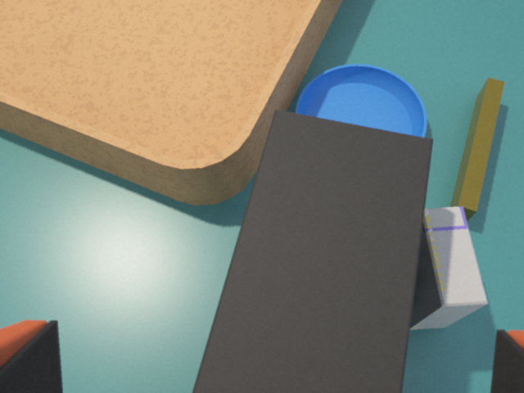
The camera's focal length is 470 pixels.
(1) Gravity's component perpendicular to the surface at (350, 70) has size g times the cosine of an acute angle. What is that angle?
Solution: 75°.
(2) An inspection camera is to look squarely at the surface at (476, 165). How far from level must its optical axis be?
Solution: 90°.
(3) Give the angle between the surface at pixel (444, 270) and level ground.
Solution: 0°.
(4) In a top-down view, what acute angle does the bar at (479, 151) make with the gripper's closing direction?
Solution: 70°.
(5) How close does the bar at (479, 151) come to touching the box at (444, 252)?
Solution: 1.9 cm.
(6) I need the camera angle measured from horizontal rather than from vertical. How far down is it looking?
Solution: 65°.
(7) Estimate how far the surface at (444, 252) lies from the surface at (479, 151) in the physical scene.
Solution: 8.2 cm.
